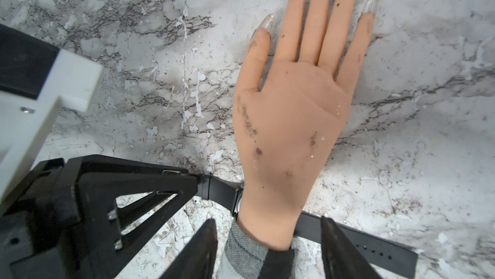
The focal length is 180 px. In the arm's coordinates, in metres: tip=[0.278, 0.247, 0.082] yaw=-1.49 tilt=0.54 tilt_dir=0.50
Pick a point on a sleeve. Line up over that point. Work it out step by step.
Sleeve: at (254, 267)
Going straight down, the gripper lands at: (276, 205)
Offset right in the image ~ -0.014 m
Offset up in the image ~ -0.040 m
Image right, in the arm's axes = (cos(yaw), sin(yaw)) = (cos(-1.49), sin(-1.49)) = (0.081, -0.997)
Image up, in the arm's axes = (-sin(yaw), cos(yaw)) = (0.997, 0.081)
Move = offset right * image right + offset up * image up = -0.014 * (0.081, -0.997) + (-0.040) * (0.997, 0.081) = (-0.041, 0.011) m
New position = tip + move = (0.278, 0.247) + (-0.041, 0.011) = (0.237, 0.258) m
Distance to move = sqrt((-0.041)**2 + 0.011**2) = 0.042 m
Already lined up (within 0.02 m)? 0.042 >= 0.02, so no
